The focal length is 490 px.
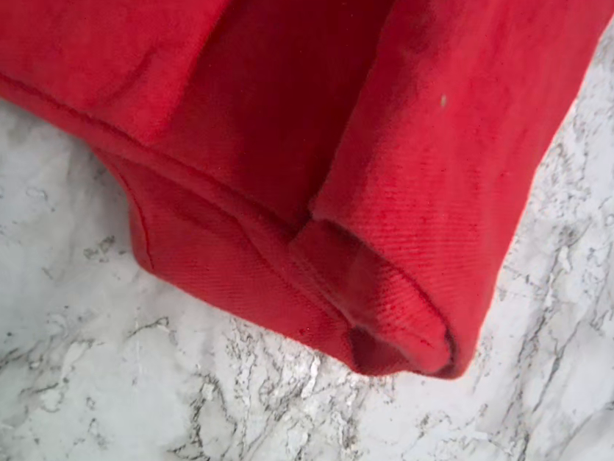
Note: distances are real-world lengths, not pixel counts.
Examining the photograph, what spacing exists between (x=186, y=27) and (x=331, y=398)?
13.8 cm

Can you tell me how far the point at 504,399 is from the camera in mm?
231

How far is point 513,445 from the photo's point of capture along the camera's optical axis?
0.776 feet

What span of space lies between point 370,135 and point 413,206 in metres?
0.020

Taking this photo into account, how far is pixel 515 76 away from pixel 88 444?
0.593ft

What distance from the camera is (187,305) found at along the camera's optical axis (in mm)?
173

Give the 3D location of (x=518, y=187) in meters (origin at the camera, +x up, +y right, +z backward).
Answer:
(0.013, 0.072, -0.169)

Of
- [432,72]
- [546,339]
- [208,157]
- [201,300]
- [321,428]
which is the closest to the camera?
[432,72]

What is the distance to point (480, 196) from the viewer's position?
0.147 metres

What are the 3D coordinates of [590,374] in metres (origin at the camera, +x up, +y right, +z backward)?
(-0.068, 0.142, -0.250)

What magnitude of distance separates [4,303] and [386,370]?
128 mm

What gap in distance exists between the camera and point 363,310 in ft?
0.430

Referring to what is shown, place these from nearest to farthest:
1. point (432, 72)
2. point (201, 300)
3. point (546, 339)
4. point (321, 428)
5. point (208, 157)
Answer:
point (432, 72)
point (208, 157)
point (201, 300)
point (321, 428)
point (546, 339)

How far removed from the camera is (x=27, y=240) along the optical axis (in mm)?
153

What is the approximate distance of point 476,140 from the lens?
0.145 metres

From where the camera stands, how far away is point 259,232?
154mm

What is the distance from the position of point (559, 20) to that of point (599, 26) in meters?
0.036

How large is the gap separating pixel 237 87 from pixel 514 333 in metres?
0.163

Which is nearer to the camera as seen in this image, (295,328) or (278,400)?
(295,328)

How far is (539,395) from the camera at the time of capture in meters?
0.239

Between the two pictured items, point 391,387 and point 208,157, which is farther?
point 391,387

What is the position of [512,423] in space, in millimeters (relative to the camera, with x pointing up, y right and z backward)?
(-86, 98, -234)

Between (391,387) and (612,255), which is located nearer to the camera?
(391,387)
